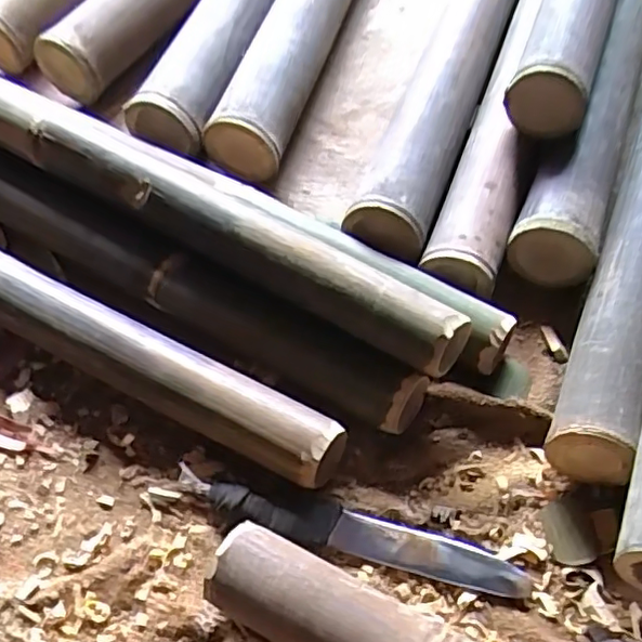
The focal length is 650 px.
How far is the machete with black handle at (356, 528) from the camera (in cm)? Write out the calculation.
Endpoints: (183, 488), (527, 577)
Actual span: about 27.9 cm
Apparent span = sqrt((527 - 183)^2 + (577 - 488)^2) = 355 px
Distance from the camera = focal length * actual span / apparent span = 650 * 27.9 / 355 = 51.1 cm
